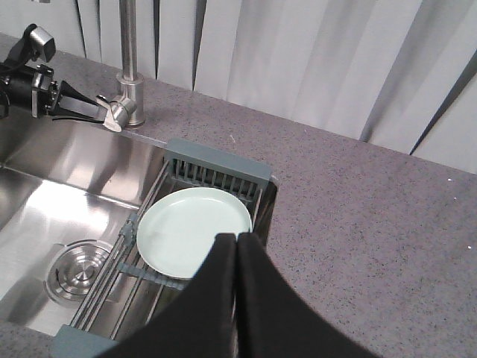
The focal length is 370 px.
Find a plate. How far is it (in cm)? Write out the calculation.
Location: (177, 229)
Edge pixels: (146, 262), (230, 194)
Size in pixels = √((230 - 146)² + (262 - 194)²) = 108 px
True size ≈ 17.6 cm
Distance from the camera = focal length × true size / size in pixels = 370 × 17.6 / 108 = 60.3 cm
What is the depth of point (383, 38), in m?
0.61
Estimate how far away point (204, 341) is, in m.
0.06
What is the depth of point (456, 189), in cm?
70.6
